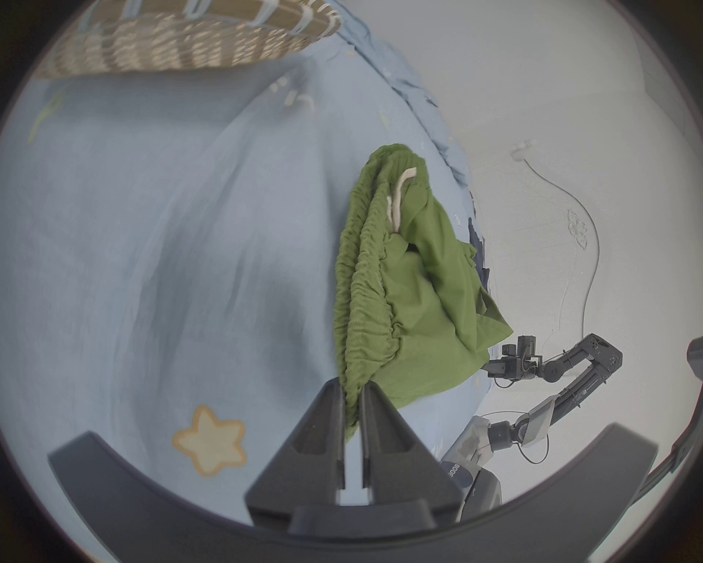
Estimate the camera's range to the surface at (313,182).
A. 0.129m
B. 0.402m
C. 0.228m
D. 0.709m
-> A
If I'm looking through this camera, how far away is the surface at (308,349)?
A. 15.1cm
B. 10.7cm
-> B
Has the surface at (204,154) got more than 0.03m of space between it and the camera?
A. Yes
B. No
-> A
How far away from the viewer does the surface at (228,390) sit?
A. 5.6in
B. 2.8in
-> B
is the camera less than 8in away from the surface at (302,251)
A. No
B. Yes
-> B
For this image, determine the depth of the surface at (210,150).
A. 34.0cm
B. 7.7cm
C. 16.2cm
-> B
